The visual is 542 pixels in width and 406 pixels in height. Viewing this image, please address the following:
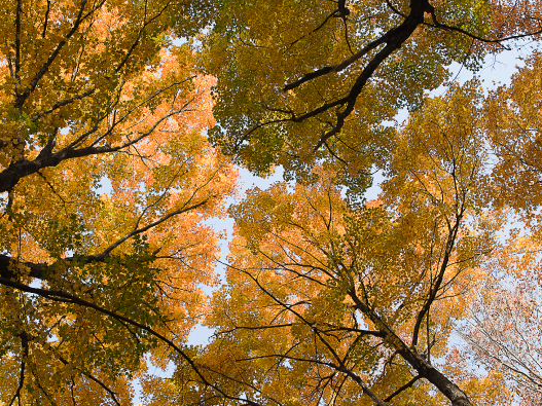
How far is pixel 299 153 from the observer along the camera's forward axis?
7342mm

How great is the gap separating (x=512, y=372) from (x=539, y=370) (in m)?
0.76

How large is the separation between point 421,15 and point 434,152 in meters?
4.21

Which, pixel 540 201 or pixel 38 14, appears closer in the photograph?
pixel 38 14

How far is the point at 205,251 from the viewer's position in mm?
10139

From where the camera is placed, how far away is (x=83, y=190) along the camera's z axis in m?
7.09

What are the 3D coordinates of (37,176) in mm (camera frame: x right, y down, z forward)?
(-3356, -386, 6501)

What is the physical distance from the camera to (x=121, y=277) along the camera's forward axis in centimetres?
410

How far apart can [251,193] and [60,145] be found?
11.5 feet

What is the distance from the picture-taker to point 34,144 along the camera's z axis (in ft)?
17.0

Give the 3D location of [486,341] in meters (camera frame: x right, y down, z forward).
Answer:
(4.76, 3.10, 11.16)

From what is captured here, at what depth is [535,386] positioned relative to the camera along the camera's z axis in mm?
9965

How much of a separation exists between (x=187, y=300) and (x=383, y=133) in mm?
5270

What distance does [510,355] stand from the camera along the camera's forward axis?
9919mm

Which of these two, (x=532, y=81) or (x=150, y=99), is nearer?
(x=150, y=99)

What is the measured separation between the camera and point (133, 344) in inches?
165

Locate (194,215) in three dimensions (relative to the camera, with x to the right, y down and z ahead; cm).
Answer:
(-165, 26, 999)

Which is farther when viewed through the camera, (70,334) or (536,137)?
(536,137)

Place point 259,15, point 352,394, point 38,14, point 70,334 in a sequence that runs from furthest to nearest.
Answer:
point 352,394 → point 259,15 → point 38,14 → point 70,334

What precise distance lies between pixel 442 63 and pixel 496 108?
2038mm

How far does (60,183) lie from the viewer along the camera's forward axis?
704 centimetres

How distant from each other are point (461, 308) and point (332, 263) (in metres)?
4.83

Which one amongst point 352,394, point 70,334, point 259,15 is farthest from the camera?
point 352,394
